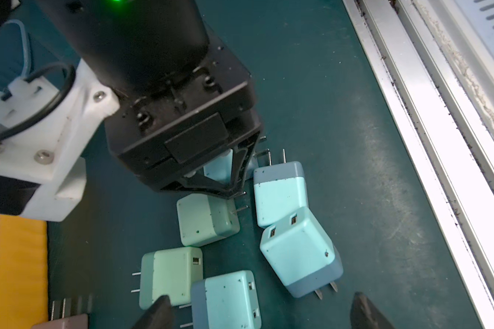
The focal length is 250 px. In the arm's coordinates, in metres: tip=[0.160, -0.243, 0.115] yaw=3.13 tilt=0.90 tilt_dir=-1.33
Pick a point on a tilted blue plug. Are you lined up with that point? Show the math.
Tilted blue plug: at (298, 249)
Spot straight below the gripper: (295, 278)
Offset right in the image: about 0.005 m
Offset up in the image: about 0.016 m
Image right, in the arm's axes = (cos(yaw), sin(yaw)) = (cos(3.13), sin(3.13)) = (-1.000, 0.012)
Image up, in the arm's axes = (-sin(yaw), cos(yaw)) = (-0.012, -1.000)
Move = offset right * image right + offset up * image up = 0.005 * (-1.000, 0.012) + 0.016 * (-0.012, -1.000) = (-0.005, -0.016) m
New position = tip + move = (0.160, -0.243) + (-0.005, -0.016) = (0.155, -0.259) m
Distance to move = sqrt((-0.005)^2 + (-0.016)^2) = 0.017 m
Lined up (within 0.02 m)? 0.017 < 0.02, so yes
